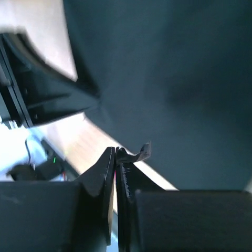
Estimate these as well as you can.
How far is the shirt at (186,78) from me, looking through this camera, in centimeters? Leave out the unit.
17.6
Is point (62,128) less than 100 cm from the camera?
yes
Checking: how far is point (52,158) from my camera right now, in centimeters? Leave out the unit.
58.7
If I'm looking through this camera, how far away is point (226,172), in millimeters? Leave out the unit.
189
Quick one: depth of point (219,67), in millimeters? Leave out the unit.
153
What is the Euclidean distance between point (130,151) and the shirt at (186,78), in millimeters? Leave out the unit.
137
